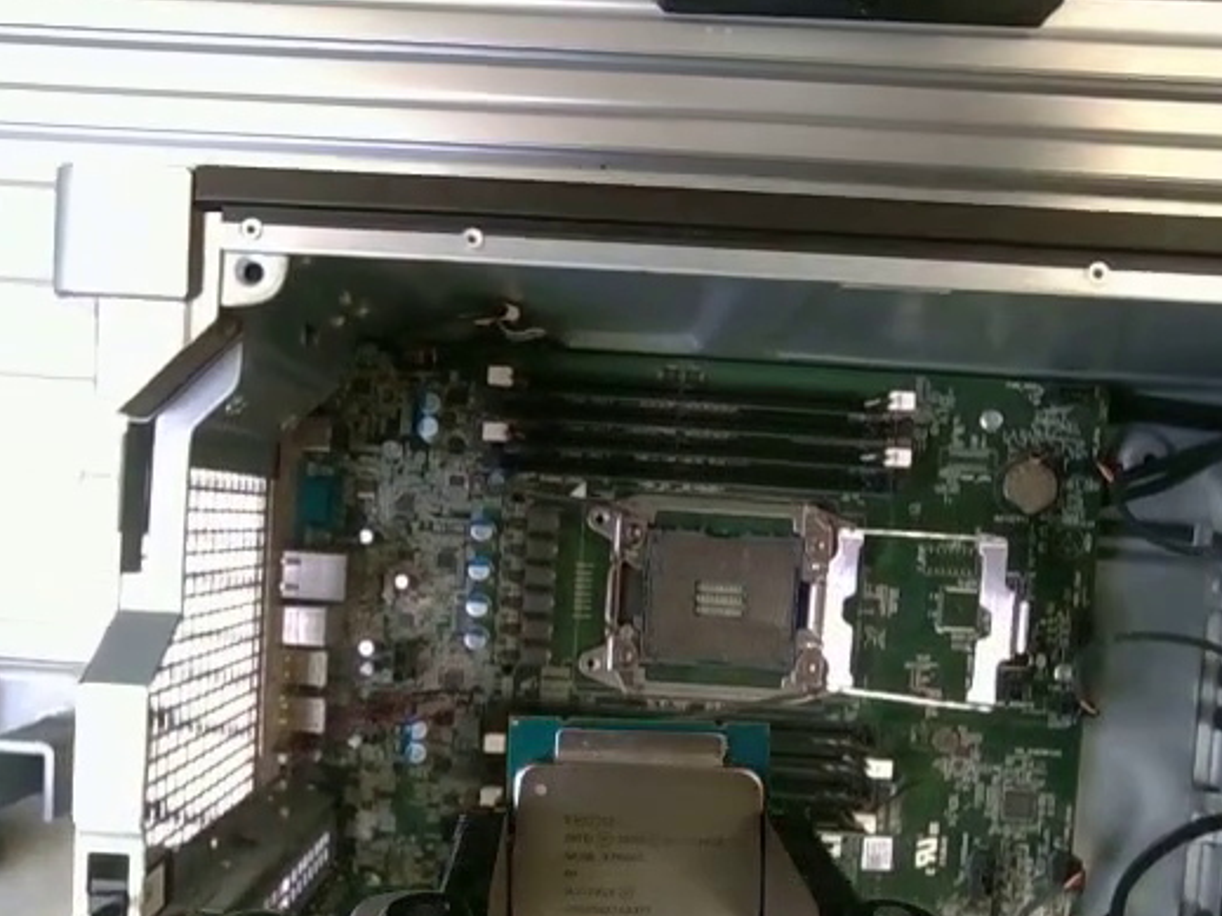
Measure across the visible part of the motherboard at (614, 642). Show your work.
Actual size ≈ 29.8 cm
Endpoints: (284, 621), (1071, 672)
Size in the image = √((1071 − 284)² + (672 − 621)²) = 789 px
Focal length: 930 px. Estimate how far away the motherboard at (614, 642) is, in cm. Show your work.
Depth = focal length × actual size / size in the image = 930 × 29.8 / 789 = 35.1 cm
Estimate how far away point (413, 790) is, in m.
0.365
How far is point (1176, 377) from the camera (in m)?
0.344
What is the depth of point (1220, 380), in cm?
34.3
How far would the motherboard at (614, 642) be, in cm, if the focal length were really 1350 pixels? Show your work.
Depth = focal length × actual size / size in the image = 1350 × 29.8 / 789 = 51.0 cm
